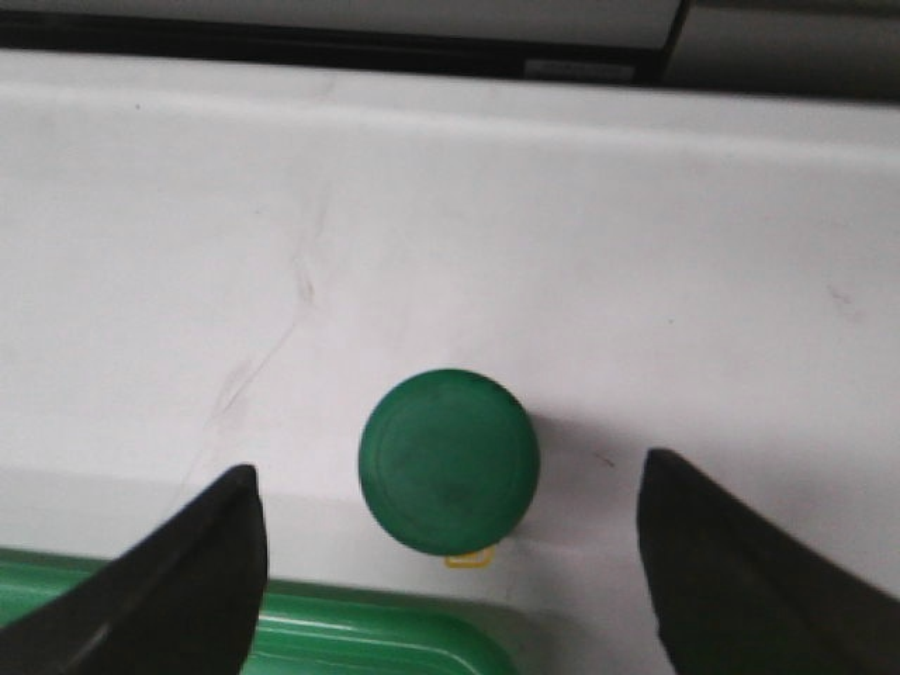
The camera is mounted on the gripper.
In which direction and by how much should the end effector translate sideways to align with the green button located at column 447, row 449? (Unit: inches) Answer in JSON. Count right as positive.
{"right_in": -0.1}
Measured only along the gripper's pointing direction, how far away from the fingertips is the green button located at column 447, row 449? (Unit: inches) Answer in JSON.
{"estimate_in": 1.1}
